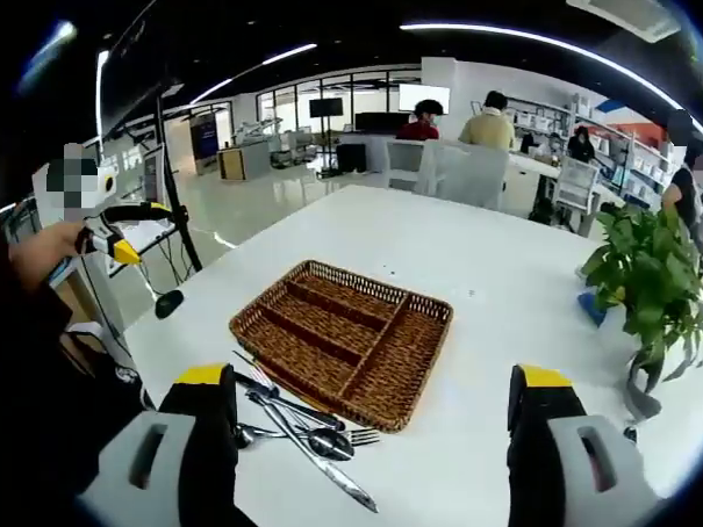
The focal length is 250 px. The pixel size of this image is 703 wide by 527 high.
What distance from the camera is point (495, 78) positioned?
10.708ft

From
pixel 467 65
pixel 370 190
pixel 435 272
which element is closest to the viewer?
pixel 435 272

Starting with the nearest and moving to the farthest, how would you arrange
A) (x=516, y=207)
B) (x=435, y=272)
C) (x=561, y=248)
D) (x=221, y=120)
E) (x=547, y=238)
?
(x=435, y=272) → (x=561, y=248) → (x=547, y=238) → (x=516, y=207) → (x=221, y=120)

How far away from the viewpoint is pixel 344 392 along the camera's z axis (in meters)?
0.318

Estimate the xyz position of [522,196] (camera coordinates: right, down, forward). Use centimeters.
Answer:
(192.1, -75.8, 220.7)

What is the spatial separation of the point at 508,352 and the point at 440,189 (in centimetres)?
95.6

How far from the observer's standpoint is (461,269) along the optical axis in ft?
2.093

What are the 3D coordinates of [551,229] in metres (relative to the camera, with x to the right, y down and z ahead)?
(0.947, -0.161, 0.872)

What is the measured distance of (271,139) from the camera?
16.709ft

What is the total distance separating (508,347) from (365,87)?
21.073 ft

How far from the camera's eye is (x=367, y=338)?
43.6 cm

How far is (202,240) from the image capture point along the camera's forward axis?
2.696 m

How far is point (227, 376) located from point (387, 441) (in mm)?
292

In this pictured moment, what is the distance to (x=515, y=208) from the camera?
230.3 centimetres

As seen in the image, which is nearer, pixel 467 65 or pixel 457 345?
pixel 457 345

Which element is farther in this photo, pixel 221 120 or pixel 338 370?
pixel 221 120

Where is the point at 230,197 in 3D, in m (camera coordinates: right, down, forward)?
(-2.243, -1.191, 4.016)

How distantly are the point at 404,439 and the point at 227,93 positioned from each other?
7.941m

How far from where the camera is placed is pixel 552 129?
10.128 feet

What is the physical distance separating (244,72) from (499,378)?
6.446 metres

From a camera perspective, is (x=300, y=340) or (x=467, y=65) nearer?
(x=300, y=340)

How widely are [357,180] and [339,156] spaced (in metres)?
0.801

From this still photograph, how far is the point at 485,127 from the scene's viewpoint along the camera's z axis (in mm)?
1689
